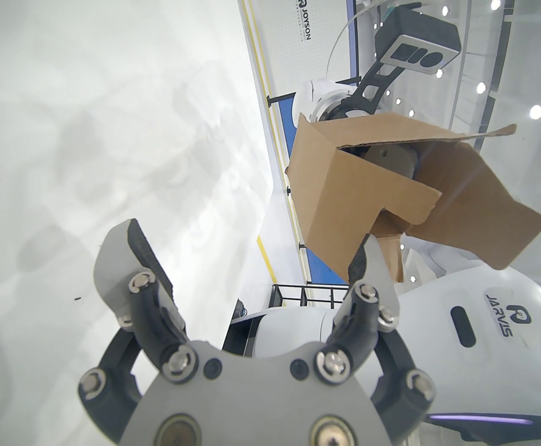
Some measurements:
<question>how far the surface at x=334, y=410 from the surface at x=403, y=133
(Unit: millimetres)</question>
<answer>152 millimetres</answer>
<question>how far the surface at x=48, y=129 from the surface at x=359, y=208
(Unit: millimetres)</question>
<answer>220 millimetres</answer>
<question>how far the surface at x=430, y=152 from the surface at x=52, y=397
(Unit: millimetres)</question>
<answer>313 millimetres</answer>
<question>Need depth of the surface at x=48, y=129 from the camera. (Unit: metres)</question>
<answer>The camera is 0.131 metres from the surface at x=48, y=129.</answer>
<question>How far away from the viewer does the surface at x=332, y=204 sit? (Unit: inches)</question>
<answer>The surface at x=332, y=204 sits about 5.7 inches away.</answer>
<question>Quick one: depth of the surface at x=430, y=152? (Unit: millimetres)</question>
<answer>Roughly 133 millimetres from the viewpoint.</answer>
